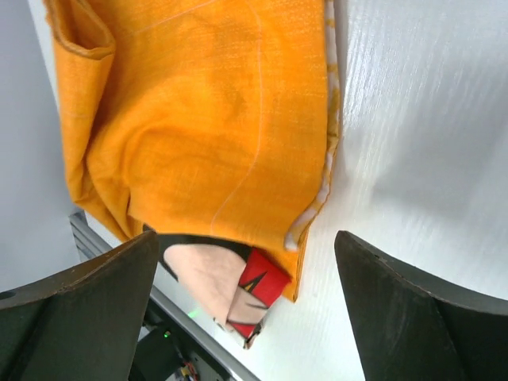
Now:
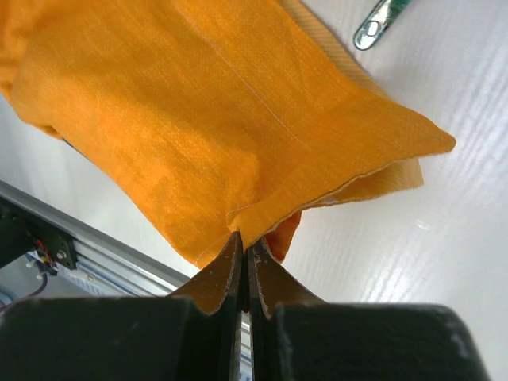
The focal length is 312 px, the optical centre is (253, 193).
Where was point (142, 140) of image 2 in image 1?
out of view
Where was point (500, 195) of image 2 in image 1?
out of view
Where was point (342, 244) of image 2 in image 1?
out of view
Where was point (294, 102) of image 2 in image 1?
out of view
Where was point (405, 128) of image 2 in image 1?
out of view
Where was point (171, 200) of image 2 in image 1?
out of view
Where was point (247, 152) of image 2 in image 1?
out of view
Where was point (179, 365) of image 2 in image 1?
on the gripper
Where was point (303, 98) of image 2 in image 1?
out of view
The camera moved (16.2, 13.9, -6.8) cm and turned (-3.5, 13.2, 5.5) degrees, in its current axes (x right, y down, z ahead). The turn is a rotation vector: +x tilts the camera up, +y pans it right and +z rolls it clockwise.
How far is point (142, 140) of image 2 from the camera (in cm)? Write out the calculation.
In image 1: out of view, so can't triangulate
Depth by eye ≈ 20.5 cm
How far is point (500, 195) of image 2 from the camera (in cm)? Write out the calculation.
In image 1: out of view, so can't triangulate
Depth by eye ≈ 17.4 cm
